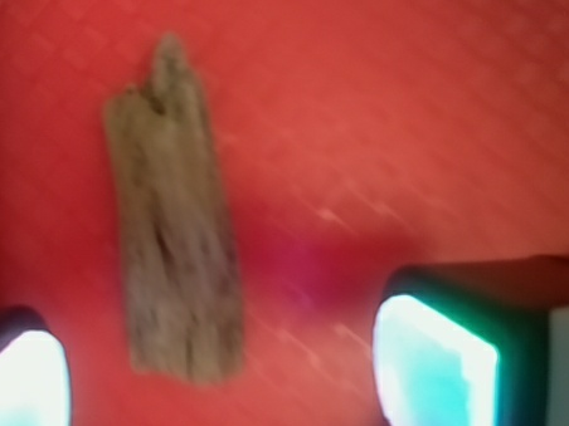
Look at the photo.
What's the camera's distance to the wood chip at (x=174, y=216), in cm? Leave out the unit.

6.6

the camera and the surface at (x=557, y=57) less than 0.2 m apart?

yep

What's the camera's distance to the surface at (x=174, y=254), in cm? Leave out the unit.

6.6

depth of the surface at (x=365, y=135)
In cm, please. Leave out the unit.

8.8

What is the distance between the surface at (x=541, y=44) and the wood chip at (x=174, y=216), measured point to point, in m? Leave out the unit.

0.091

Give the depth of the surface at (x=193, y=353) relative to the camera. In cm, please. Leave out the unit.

6.9

